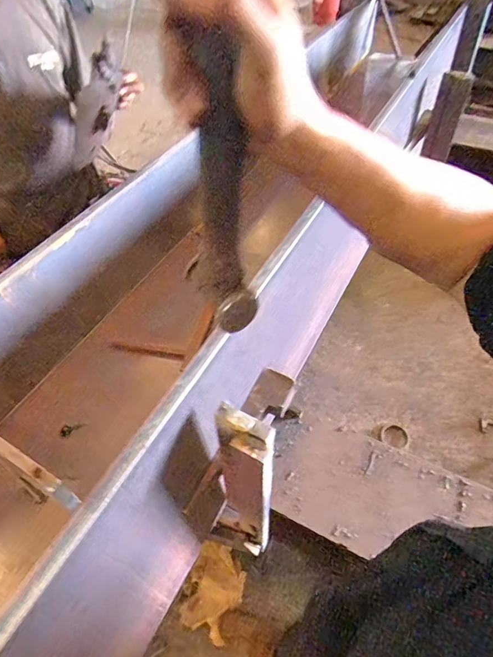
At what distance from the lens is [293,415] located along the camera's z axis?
120.9cm

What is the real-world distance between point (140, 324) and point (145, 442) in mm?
367

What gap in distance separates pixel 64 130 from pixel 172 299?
1.985 feet

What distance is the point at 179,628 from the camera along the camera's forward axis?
1198 mm

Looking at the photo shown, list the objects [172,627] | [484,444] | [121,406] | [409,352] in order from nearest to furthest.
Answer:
[121,406], [172,627], [484,444], [409,352]

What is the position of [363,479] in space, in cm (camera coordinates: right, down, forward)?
(31.5, 40.7, 109.7)

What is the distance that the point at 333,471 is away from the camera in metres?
1.110

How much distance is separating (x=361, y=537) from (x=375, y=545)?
0.112ft

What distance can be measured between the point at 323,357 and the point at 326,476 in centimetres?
83.4

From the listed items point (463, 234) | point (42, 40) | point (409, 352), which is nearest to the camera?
point (463, 234)

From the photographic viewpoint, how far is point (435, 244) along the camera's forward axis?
1.210 ft

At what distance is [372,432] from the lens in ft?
5.218

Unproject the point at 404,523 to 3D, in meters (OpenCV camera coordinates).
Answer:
(0.398, 0.492, 1.026)

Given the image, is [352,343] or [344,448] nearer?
[344,448]

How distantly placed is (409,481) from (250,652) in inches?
27.05

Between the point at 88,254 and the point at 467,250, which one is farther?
the point at 88,254

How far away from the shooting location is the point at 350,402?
65.40 inches

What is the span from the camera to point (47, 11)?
956 mm

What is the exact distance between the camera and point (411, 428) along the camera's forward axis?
1579mm

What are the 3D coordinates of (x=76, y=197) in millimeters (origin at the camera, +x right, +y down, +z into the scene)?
(-467, -358, 1102)

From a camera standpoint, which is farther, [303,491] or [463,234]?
[303,491]

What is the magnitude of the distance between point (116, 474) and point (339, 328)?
5.137ft

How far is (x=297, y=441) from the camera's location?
1.168 m
